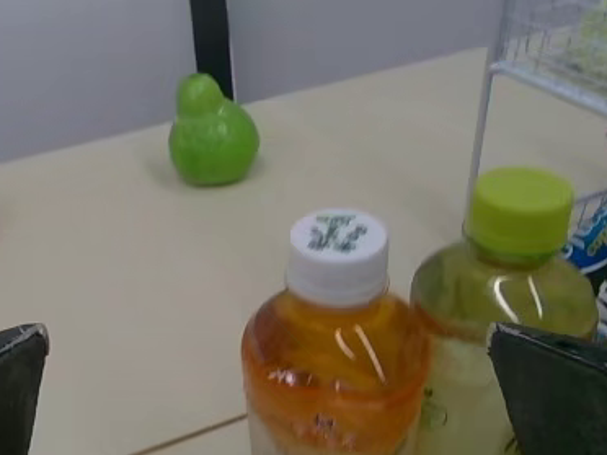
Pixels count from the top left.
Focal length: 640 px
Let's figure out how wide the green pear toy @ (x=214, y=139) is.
around 6.8 cm
